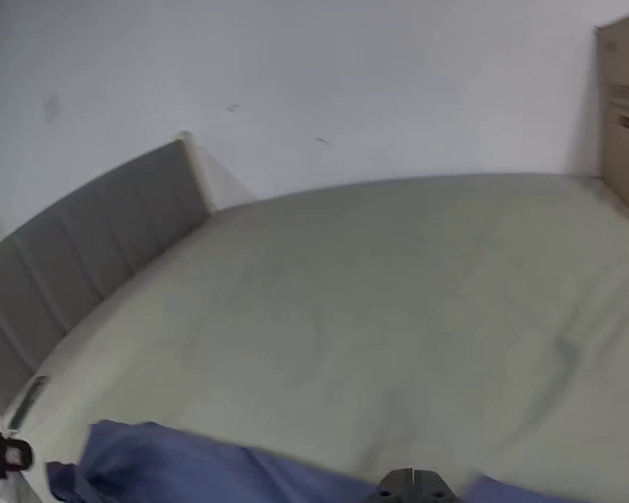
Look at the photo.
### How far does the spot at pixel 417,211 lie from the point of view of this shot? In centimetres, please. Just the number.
78.1

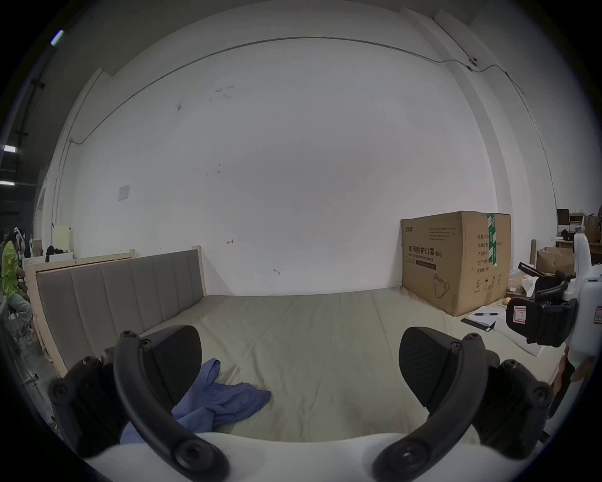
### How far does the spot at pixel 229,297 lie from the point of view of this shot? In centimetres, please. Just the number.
115.4

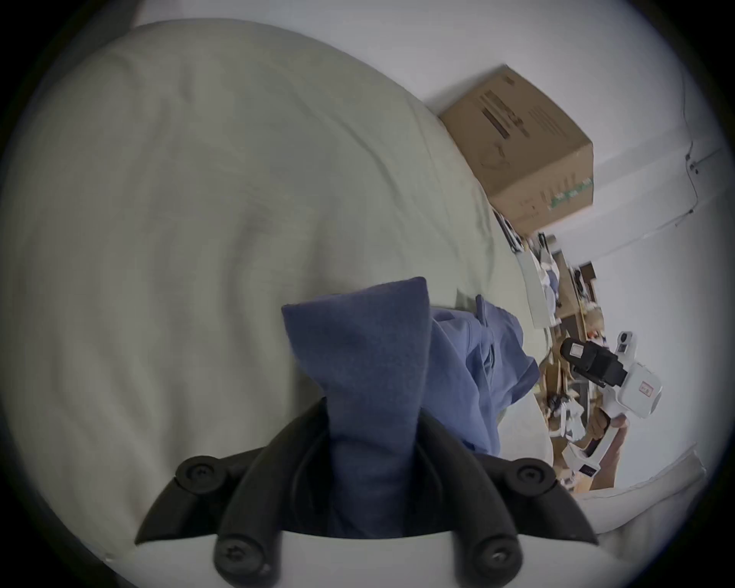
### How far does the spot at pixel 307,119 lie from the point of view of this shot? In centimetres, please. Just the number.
18.2

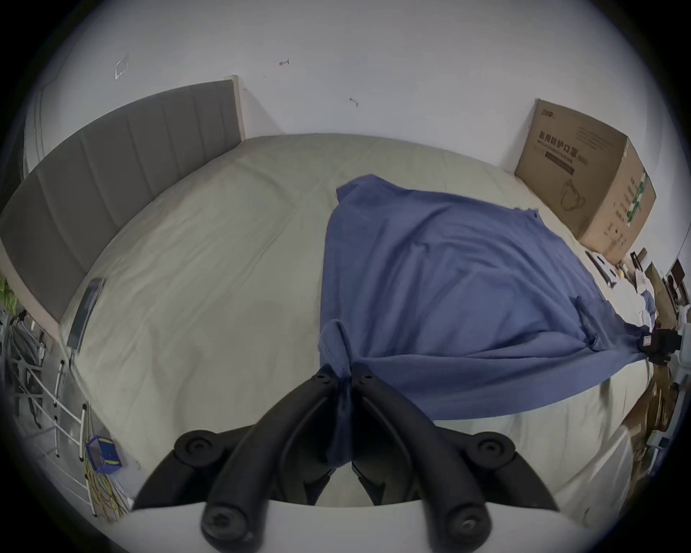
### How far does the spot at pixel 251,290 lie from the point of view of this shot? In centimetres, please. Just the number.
22.2

